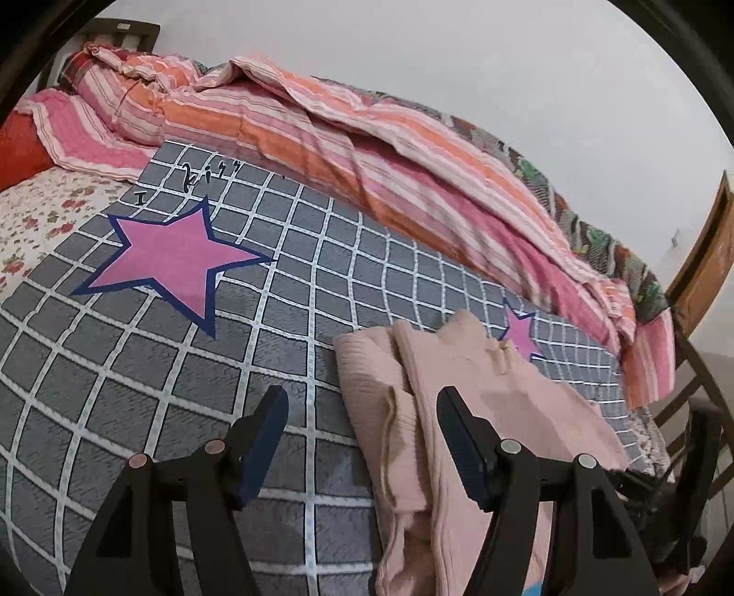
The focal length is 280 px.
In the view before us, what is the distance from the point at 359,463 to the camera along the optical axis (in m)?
0.148

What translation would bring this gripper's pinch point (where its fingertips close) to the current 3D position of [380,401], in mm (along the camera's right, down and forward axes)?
(10, 13, 28)

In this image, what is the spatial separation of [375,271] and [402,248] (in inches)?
2.25

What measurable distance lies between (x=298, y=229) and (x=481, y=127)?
49.4 centimetres

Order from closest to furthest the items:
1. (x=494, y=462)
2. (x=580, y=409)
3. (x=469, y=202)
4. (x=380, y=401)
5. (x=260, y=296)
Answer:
1. (x=494, y=462)
2. (x=380, y=401)
3. (x=260, y=296)
4. (x=580, y=409)
5. (x=469, y=202)

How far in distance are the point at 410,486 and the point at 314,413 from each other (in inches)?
2.77

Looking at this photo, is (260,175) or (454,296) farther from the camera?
(454,296)

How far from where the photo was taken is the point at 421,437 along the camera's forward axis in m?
0.143

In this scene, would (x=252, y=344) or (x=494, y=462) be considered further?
(x=252, y=344)

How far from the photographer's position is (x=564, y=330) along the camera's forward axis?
44.2cm

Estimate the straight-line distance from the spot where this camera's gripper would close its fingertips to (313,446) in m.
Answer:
0.047

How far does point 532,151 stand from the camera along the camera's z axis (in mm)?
486

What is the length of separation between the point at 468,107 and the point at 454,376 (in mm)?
591

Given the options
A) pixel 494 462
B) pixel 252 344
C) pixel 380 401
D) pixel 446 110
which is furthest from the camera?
pixel 446 110

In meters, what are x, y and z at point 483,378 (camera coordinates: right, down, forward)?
(0.120, 0.058, 0.259)

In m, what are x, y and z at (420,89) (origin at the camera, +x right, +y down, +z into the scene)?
(0.126, -0.500, 0.453)

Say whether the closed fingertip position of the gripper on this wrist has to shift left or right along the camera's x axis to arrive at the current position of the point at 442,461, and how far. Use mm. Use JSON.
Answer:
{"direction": "right", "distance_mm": 41}

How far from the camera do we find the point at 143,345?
13.3cm

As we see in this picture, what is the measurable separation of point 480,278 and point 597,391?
363 millimetres

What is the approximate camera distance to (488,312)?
0.388 metres

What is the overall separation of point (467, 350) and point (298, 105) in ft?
1.258

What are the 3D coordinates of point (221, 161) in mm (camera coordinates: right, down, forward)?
(-173, -194, 276)

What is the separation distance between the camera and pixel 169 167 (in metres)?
0.248

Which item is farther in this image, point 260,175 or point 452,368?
point 260,175

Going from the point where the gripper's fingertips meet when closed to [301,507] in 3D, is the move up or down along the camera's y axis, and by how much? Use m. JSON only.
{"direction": "down", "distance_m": 0.057}

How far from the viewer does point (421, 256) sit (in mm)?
370

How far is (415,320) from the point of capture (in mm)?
314
